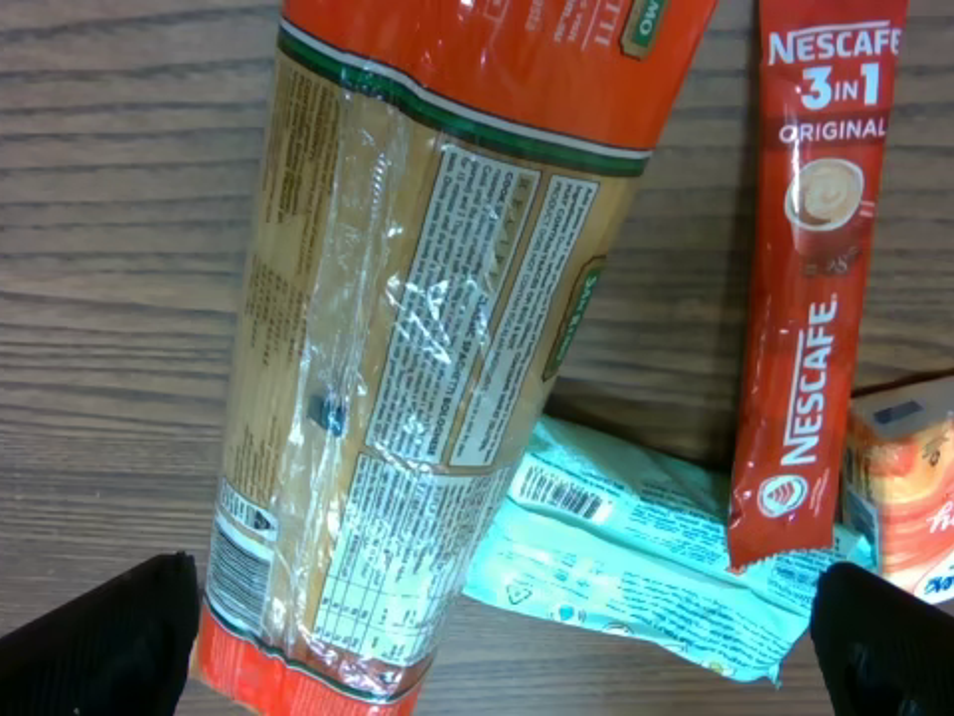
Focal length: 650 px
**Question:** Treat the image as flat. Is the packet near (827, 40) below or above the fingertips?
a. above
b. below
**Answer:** a. above

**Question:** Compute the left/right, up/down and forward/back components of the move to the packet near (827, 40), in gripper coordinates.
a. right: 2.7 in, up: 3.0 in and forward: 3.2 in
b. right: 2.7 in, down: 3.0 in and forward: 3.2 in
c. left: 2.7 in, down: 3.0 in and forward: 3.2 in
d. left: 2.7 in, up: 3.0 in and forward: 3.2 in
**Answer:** a. right: 2.7 in, up: 3.0 in and forward: 3.2 in

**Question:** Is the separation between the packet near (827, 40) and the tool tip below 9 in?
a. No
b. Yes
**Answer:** b. Yes

